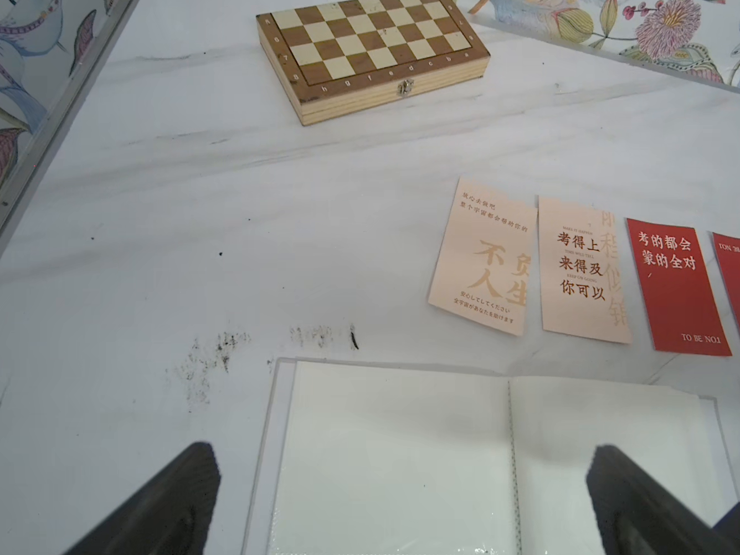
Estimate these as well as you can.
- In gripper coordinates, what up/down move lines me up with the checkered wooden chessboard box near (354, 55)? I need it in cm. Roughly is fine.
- The up/down offset of the checkered wooden chessboard box near (354, 55) from the tool axis, in gripper coordinates, is 9 centimetres up.
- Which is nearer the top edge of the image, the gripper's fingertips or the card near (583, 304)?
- The card near (583, 304) is closer to the top edge than the gripper's fingertips.
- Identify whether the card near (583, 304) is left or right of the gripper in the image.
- With the gripper as reference, the card near (583, 304) sits to the right.
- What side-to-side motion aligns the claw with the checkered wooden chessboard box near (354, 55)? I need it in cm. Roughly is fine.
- The side-to-side move that centers the gripper on the checkered wooden chessboard box near (354, 55) is 6 centimetres left.
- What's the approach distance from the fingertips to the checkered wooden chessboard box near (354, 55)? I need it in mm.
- Moving straight along its axis, the tool tip reaches the level of the checkered wooden chessboard box near (354, 55) after 384 millimetres.
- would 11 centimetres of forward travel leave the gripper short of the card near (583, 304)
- yes
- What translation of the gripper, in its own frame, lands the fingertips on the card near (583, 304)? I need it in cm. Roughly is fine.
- Measured from the fingertips in the tool frame, the card near (583, 304) lies 17 centimetres right, 12 centimetres down and 25 centimetres forward.
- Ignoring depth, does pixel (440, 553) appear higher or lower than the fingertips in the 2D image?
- Pixel (440, 553) is lower in the 2D image.
